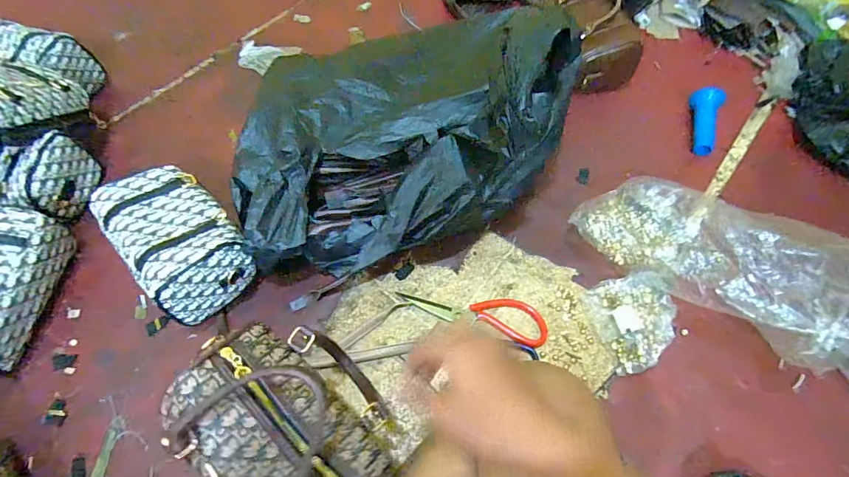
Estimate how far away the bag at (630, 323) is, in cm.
59.8
